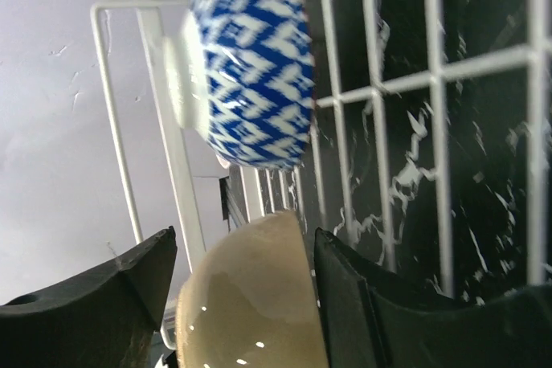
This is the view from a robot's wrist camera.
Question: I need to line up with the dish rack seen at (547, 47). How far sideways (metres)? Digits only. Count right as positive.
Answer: 0.097

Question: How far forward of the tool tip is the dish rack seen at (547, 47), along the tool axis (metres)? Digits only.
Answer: 0.020

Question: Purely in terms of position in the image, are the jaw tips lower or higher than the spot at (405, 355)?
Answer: higher

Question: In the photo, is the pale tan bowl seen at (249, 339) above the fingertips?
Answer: no

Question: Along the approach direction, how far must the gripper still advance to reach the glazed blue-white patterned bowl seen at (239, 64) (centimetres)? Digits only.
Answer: 6.0

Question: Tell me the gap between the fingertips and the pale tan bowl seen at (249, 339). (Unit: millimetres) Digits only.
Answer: 42

